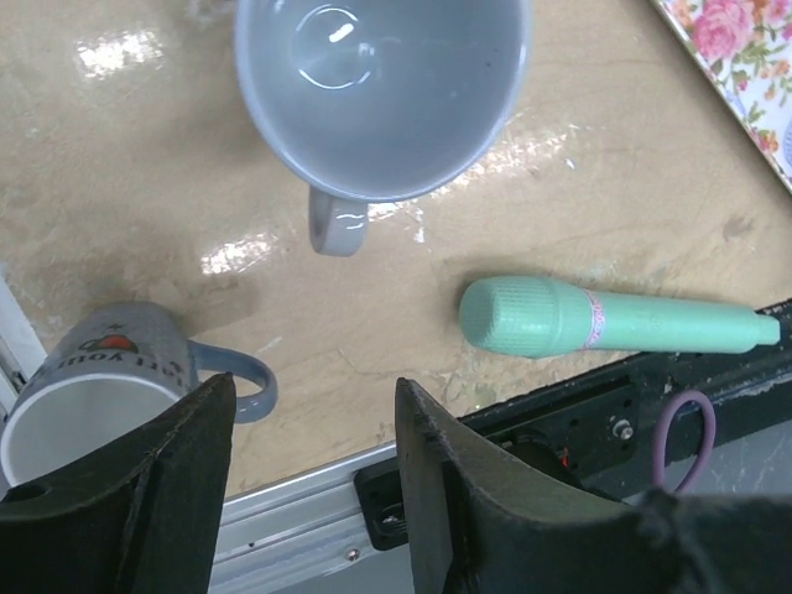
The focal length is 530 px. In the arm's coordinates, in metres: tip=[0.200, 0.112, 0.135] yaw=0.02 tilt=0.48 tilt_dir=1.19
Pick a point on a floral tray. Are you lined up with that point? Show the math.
Floral tray: pixel (774, 48)
Where the gripper would land: (273, 249)
Gap right in the picture: about 0.266 m
Gap up in the picture: about 0.098 m
Picture right, in the arm's axes = (cos(yaw), sin(yaw)) = (cos(0.02), sin(0.02)) = (1.000, 0.020)
Picture up, in the arm's axes = (-sin(yaw), cos(yaw)) = (-0.020, 1.000)
Move = gap right * picture right + gap up * picture up = 0.266 * (1.000, 0.020) + 0.098 * (-0.020, 1.000) = (0.264, 0.103) m
New position = tip + move = (0.200, 0.112) + (0.264, 0.103) = (0.464, 0.215) m
Length of the move = sqrt(0.264^2 + 0.103^2) = 0.283 m
Lined up (within 0.02 m)? 0.283 >= 0.02, so no
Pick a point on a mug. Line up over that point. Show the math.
Mug: pixel (380, 81)
Where the gripper would land: (273, 249)
Gap right in the picture: about 0.043 m
Gap up in the picture: about 0.079 m
Picture right, in the arm's axes = (cos(yaw), sin(yaw)) = (cos(0.02), sin(0.02)) = (1.000, 0.020)
Picture up, in the arm's axes = (-sin(yaw), cos(yaw)) = (-0.020, 1.000)
Move = gap right * picture right + gap up * picture up = 0.043 * (1.000, 0.020) + 0.079 * (-0.020, 1.000) = (0.041, 0.080) m
New position = tip + move = (0.200, 0.112) + (0.041, 0.080) = (0.241, 0.192) m
Length of the move = sqrt(0.041^2 + 0.080^2) = 0.090 m
Lined up before moving (within 0.02 m)? 0.090 >= 0.02, so no
